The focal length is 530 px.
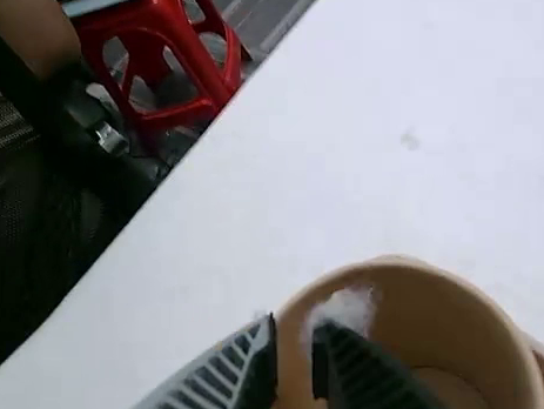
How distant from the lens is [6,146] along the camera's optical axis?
1.921 feet

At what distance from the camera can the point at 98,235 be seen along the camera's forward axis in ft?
2.358

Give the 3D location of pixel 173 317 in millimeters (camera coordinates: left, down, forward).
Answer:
(69, 79, 373)

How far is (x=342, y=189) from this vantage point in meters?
0.377

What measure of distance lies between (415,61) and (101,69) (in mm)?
1096

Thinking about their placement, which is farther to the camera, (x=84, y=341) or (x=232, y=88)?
(x=232, y=88)

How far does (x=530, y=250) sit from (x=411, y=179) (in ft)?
0.298

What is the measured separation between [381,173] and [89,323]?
0.782 ft

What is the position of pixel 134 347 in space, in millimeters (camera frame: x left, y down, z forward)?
(95, 99, 372)

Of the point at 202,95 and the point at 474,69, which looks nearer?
the point at 474,69

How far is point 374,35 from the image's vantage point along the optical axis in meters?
0.445

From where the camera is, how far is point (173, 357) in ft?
1.169

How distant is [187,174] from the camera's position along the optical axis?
43.9cm

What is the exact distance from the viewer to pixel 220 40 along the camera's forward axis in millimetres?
1580

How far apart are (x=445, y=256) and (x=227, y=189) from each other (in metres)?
0.175

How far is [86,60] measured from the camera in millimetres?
1330

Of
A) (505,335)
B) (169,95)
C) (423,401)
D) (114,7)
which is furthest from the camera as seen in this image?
(169,95)
